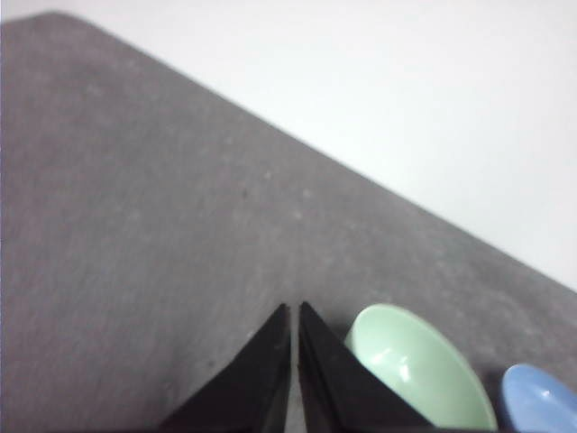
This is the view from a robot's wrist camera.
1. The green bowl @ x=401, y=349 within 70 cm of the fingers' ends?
Yes.
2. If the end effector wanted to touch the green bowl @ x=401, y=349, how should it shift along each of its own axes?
Right by 9.7 cm; down by 17.6 cm; forward by 20.6 cm.
